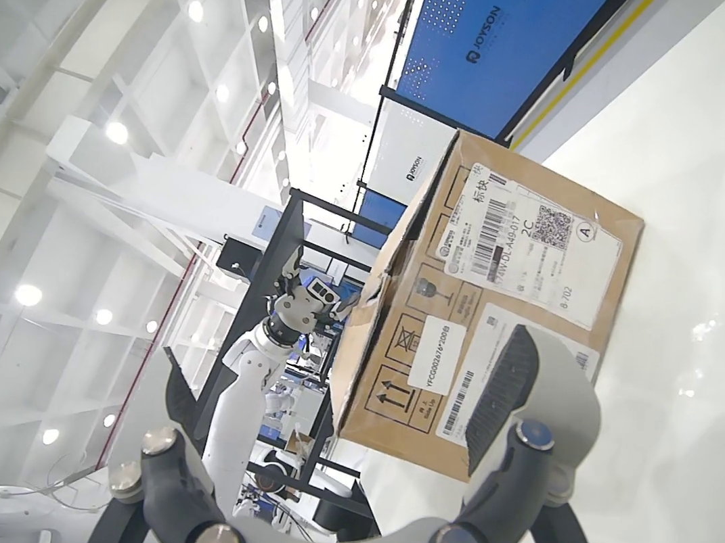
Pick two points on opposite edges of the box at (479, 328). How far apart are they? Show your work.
Actual span ≈ 23.4 cm
Edges: (413, 463), (556, 173)
Span in the image = √((556 - 413)² + (463 - 173)²) = 323 px
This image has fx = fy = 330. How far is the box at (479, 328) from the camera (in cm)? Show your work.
Distance = focal length · actual span / span in the image = 330 · 23.4 / 323 = 23.9 cm
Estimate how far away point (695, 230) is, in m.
0.193
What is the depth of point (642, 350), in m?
0.207
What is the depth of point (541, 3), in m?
1.618
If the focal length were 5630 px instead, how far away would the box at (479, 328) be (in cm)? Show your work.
Distance = focal length · actual span / span in the image = 5630 · 23.4 / 323 = 407.9 cm
